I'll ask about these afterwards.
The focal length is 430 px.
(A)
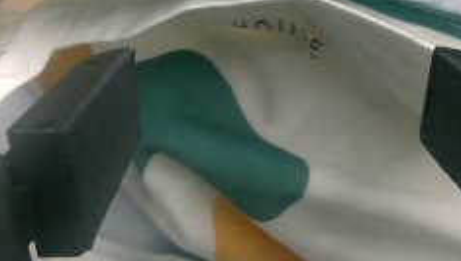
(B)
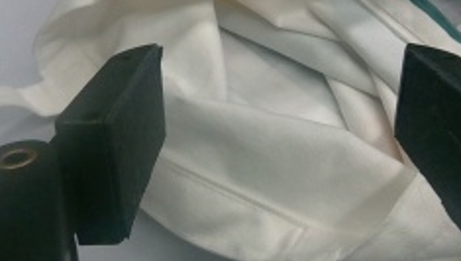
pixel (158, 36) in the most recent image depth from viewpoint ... 0.247 metres
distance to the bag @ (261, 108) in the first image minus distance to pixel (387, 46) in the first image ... 0.070 metres
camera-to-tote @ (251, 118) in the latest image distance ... 0.188 metres
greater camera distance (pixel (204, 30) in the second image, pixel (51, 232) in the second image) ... pixel (204, 30) in the second image
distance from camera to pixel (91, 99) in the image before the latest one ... 0.081 metres
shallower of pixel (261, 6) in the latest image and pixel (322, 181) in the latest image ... pixel (322, 181) in the latest image
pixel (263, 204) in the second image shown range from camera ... 0.194 metres
